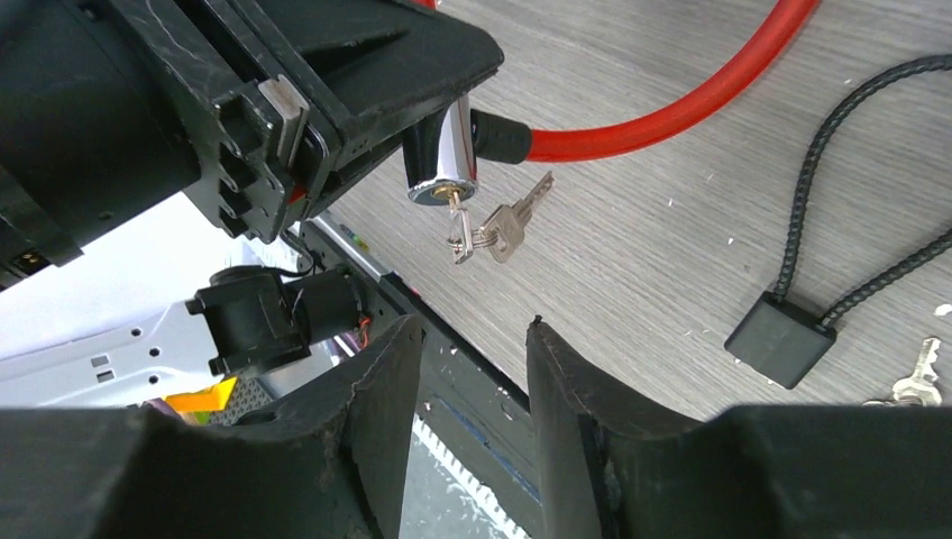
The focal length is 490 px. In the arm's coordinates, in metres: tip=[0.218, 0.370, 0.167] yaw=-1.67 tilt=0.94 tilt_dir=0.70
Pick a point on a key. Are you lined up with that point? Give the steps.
Key: at (506, 221)
Going straight down, the gripper lands at: (676, 246)
Gap right in the image: about -0.009 m
Gap up in the image: about 0.028 m
Image right, in the arm's axes = (cos(yaw), sin(yaw)) = (cos(-1.67), sin(-1.67)) = (-0.099, -0.995)
Image up, in the arm's axes = (-sin(yaw), cos(yaw)) = (0.995, -0.099)
Move = gap right * image right + gap up * image up = -0.009 * (-0.099, -0.995) + 0.028 * (0.995, -0.099) = (0.029, 0.006) m
Target = tip + move = (0.218, 0.370) + (0.029, 0.006) = (0.247, 0.376) m
Length of the move = sqrt(0.029^2 + 0.006^2) = 0.030 m
Lined up (within 0.02 m)? 0.030 >= 0.02, so no
